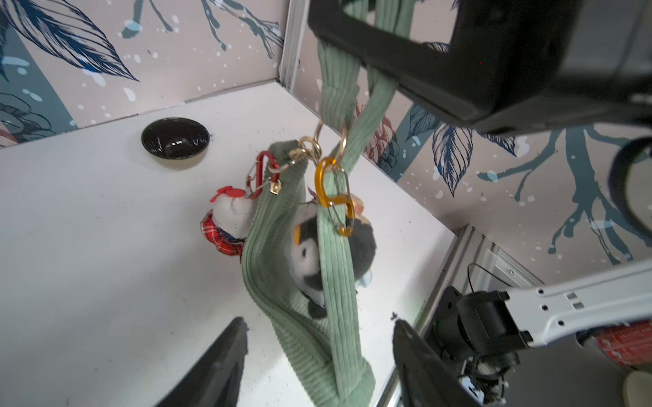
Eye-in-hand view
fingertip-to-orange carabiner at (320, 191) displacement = Left: 0.1 cm, up: 4.1 cm, forward: 3.8 cm.
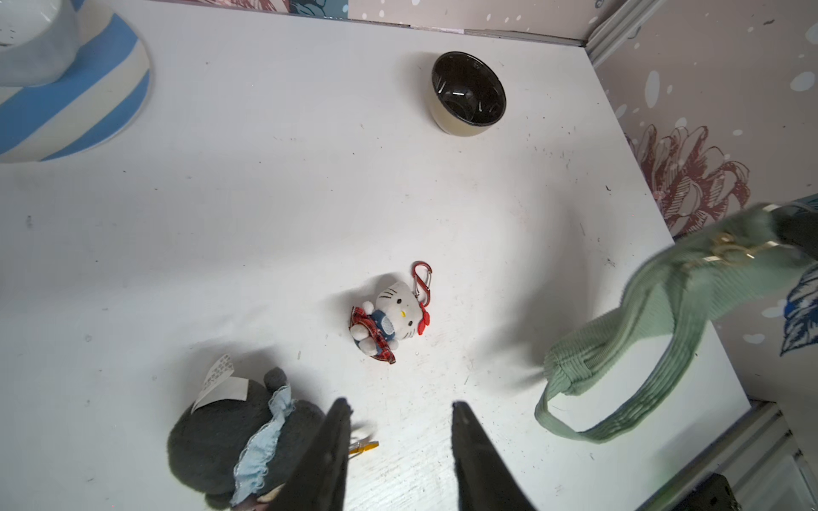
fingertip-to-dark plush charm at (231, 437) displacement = Left: 11.9 cm, down: 10.9 cm, forward: 6.0 cm.
